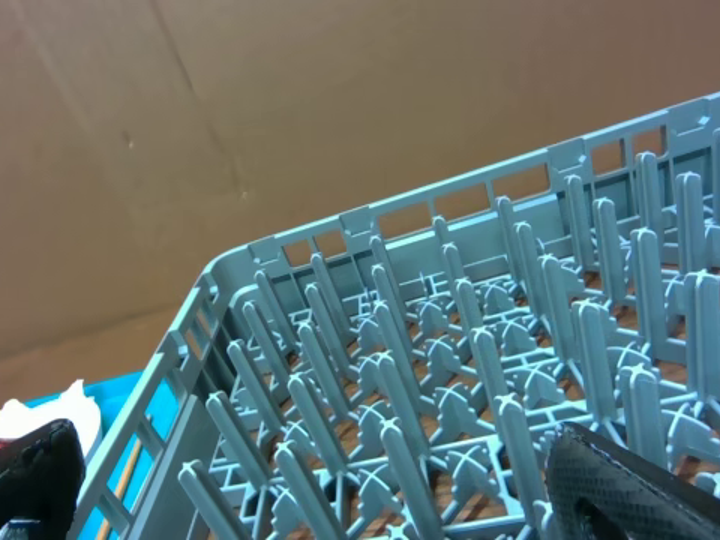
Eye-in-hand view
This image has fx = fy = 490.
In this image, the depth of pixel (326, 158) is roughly 0.589 m.
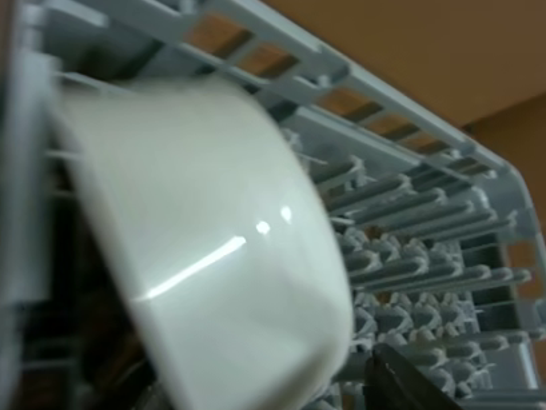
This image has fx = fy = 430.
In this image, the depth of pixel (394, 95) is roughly 0.266 m.
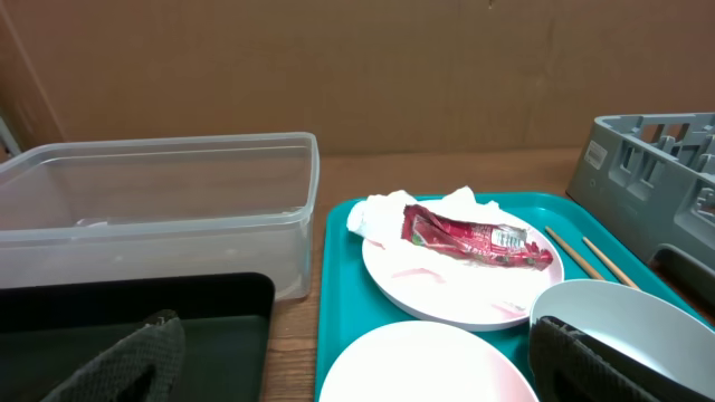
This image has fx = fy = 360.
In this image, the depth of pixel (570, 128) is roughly 0.615 m.
